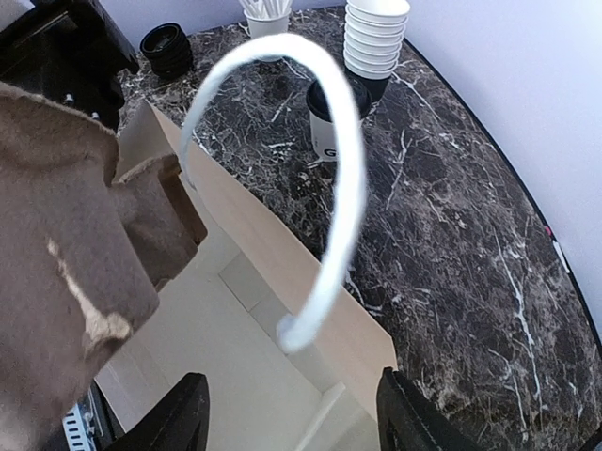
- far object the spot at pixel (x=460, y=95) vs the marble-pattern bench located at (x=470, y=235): The spot at pixel (x=460, y=95).
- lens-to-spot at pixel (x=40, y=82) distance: 3 in.
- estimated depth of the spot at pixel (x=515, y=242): 17 in.
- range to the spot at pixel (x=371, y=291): 16 in.
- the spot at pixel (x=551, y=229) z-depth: 18 in.
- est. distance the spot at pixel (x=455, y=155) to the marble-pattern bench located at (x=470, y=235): 6 in.
